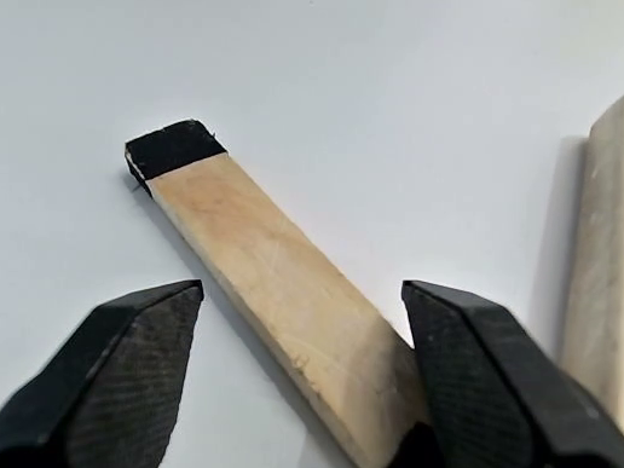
Q1. Estimate depth: the surface at 468,226.
A. 3.0 inches
B. 8.6 inches
C. 5.1 inches
D. 14.4 inches
A1. C

Q2. Estimate depth: the loose black-tipped crossbar at pixel 254,259.
A. 7.3 inches
B. 4.2 inches
C. 12.5 inches
A2. B

Q3. Estimate depth: the surface at 109,201.
A. 5.0 inches
B. 3.1 inches
A3. A

Q4. Estimate depth: the surface at 512,250.
A. 2.9 inches
B. 4.9 inches
A4. B

Q5. Estimate depth: the surface at 192,168.
A. 1.6 inches
B. 5.0 inches
C. 0.9 inches
D. 2.8 inches
A5. B

Q6. Estimate depth: the surface at 502,334.
A. 2.5 inches
B. 1.2 inches
A6. A

Q7. Tell me the distance from the viewpoint to the surface at 151,412.
A. 0.9 inches
B. 1.6 inches
C. 2.7 inches
A7. C

Q8. Please report the distance between the lens and the surface at 126,258.
A. 2.5 inches
B. 4.5 inches
A8. B

